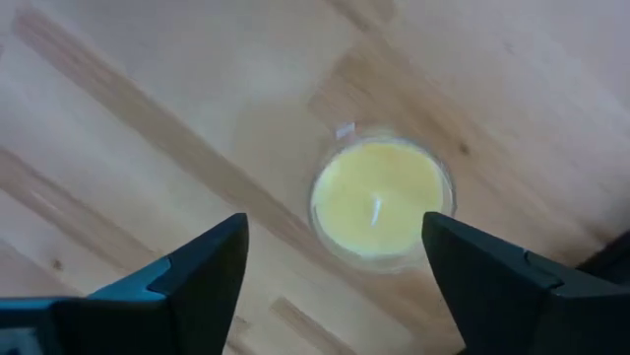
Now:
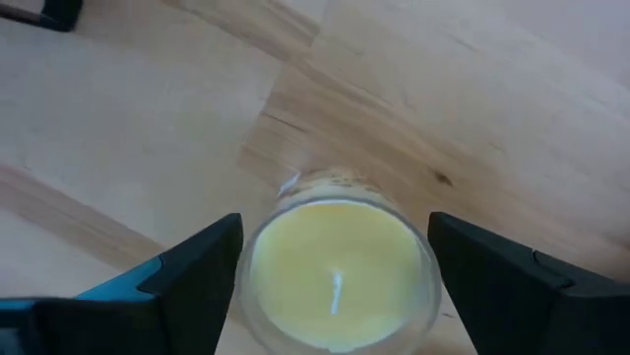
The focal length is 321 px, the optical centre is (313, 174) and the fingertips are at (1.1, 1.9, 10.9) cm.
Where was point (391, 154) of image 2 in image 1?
[428, 122]
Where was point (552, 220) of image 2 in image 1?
[540, 199]
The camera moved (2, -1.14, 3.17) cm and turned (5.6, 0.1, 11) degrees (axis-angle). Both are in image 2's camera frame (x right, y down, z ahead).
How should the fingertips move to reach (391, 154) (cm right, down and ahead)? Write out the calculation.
Match in image 1: (428, 122)
Lens distortion: small
With the camera's turn undone = (428, 122) rotated by (-5.6, -0.1, -11) degrees = (417, 133)
Shift in x = 417 - 391 = 26 px
Pixels from centre = 417 - 313 = 104 px
Depth = (focal length * move right - pixels from centre * move ahead) / shift = (321 * 2 - 104 * 3.17) / 26 = (642 - 329.68) / 26 = 312.32 / 26 = 12.0 cm
Right of the camera = (x - centre x) * depth / focal length = (391 - 313) * 12.0 / 321 = 2.9 cm
Down from the camera = (y - centre y) * depth / focal length = (154 - 174) * 12.0 / 321 = -0.7 cm
Offset = (right, down, depth) - fingertips = (2.9, -0.7, 12.0) - (1.1, 1.9, 10.9) = (1.8, -2.6, 1.1) cm
If I closed now, would that point be between the fingertips? no
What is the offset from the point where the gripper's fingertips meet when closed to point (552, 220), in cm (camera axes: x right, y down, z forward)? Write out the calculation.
Match in image 1: (540, 199)
Lens distortion: small
With the camera's turn undone = (540, 199) rotated by (-5.6, -0.1, -11) degrees = (544, 186)
Shift in y = 186 - 220 = -34 px
Pixels from centre = 186 - 174 = 12 px
Depth = (focal length * move down - pixels from centre * move ahead) / shift = (321 * (-1.14) - 12 * 3.17) / (-34) = (-365.94 - 38.04) / (-34) = -403.98 / (-34) = 11.9 cm
Right of the camera = (x - centre x) * depth / focal length = (552 - 313) * 11.9 / 321 = 8.9 cm
Down from the camera = (y - centre y) * depth / focal length = (220 - 174) * 11.9 / 321 = 1.7 cm
Offset = (right, down, depth) - fingertips = (8.9, 1.7, 11.9) - (1.1, 1.9, 10.9) = (7.8, -0.2, 1.0) cm
If I closed now, would that point be between the fingertips? no
